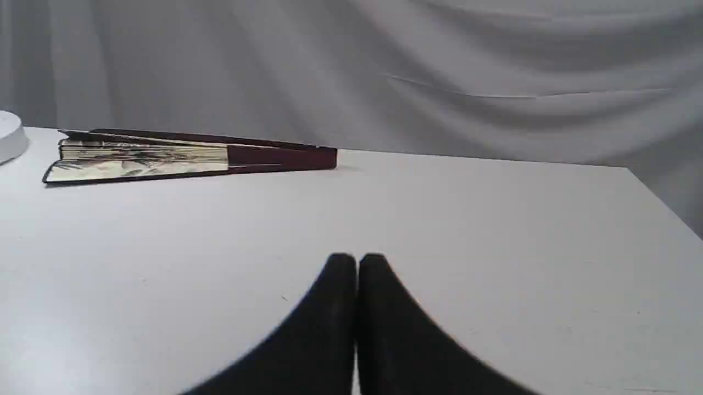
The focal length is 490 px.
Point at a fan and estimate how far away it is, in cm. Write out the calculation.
Position in the image: (182, 156)
Opposite edges: (59, 158), (326, 147)
Apparent size = √((326 - 59)² + (158 - 147)²) = 267 px
Real size ≈ 32.4 cm
Distance = focal length × real size / apparent size = 490 × 32.4 / 267 = 59.5 cm
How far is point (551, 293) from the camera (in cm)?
44.1
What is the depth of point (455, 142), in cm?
127.2
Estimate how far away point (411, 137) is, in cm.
128.4
